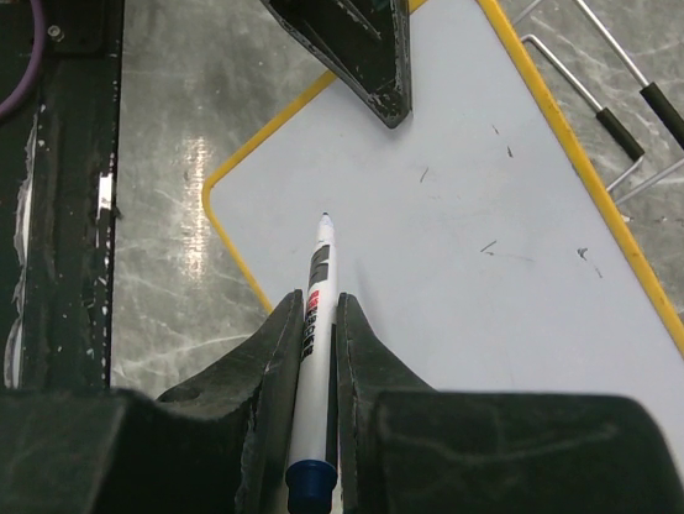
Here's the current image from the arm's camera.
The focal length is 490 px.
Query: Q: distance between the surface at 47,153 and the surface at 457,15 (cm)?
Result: 34.3 centimetres
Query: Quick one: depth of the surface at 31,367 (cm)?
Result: 35.8 centimetres
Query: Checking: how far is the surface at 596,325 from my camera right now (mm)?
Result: 213 millimetres
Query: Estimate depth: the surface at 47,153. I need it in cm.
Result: 38.5 centimetres
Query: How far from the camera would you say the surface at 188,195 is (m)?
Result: 0.390 metres
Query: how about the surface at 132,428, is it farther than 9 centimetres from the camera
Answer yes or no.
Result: no
